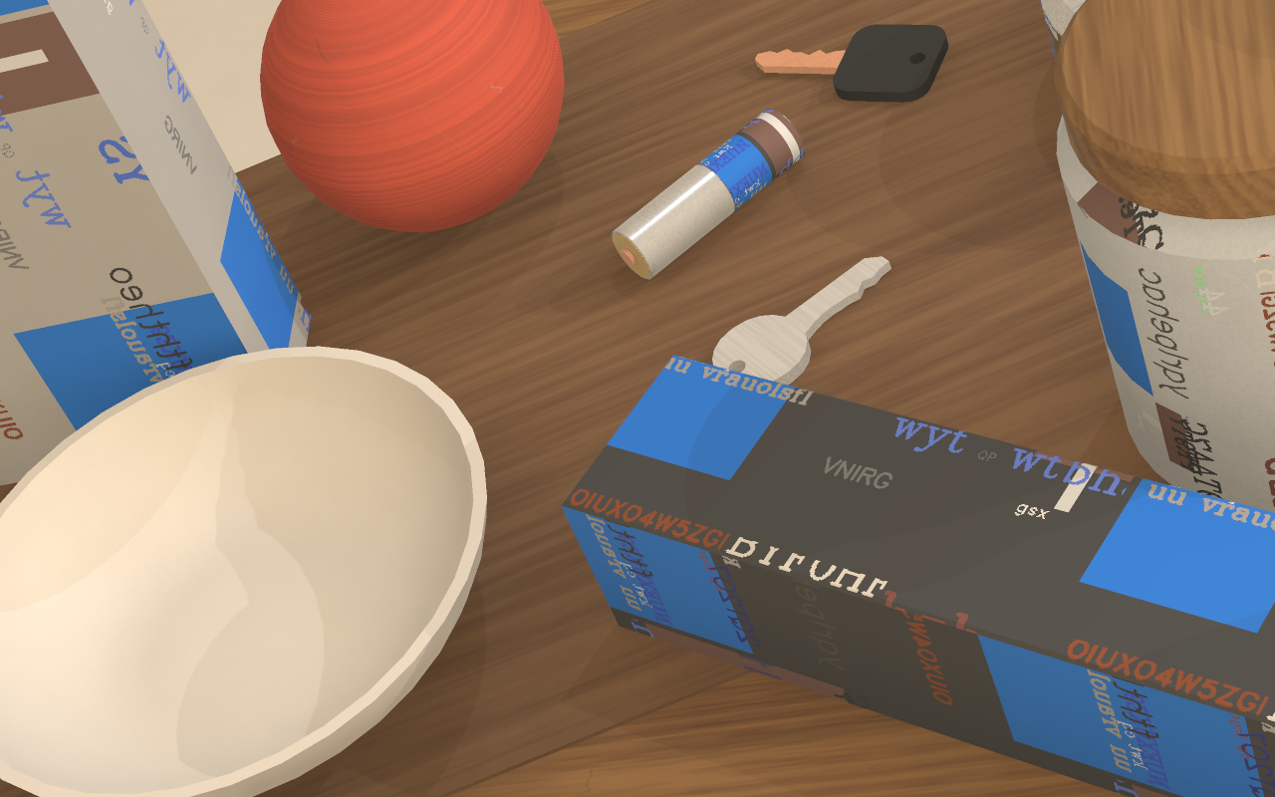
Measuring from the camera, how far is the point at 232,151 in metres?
2.343

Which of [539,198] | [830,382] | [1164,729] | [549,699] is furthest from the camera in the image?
[539,198]

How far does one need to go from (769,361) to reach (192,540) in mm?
138

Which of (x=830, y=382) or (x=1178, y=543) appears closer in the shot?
(x=1178, y=543)

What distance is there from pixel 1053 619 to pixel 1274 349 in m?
0.065

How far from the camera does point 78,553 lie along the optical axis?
0.631 m

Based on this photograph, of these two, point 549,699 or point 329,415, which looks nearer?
point 549,699

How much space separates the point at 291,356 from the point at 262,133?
5.730ft

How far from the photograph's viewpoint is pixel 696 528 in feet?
1.777

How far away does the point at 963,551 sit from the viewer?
517 millimetres

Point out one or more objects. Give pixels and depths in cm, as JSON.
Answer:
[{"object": "battery", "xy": [708, 193], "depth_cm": 65.4}, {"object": "key", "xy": [873, 63], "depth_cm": 68.3}]

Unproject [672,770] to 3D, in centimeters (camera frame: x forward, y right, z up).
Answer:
(55.6, 0.7, -7.4)

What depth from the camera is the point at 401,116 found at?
0.643 m

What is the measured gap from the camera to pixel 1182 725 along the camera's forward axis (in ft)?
1.600

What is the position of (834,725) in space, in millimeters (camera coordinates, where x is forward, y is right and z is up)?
(552, 39, -65)

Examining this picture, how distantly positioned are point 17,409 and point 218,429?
0.175 feet

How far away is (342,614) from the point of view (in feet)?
1.992

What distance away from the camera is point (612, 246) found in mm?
671
